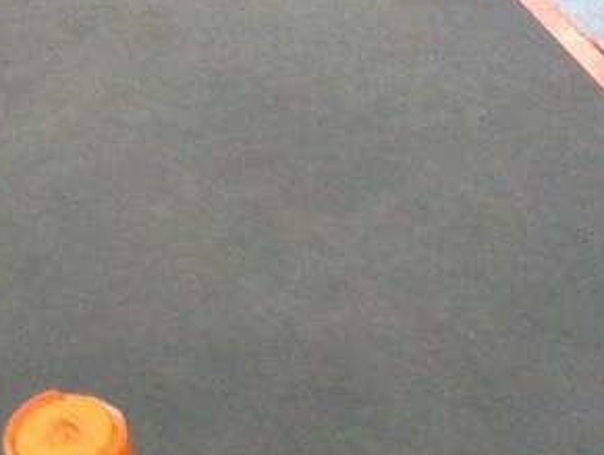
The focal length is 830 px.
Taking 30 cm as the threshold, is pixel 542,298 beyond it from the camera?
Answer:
yes
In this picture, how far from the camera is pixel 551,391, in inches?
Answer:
17.4 in
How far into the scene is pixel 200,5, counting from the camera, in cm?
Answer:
91.8 cm
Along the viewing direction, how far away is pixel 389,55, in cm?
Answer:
80.9 cm
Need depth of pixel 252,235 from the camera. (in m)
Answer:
0.554 m
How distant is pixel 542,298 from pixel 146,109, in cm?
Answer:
37.0 cm
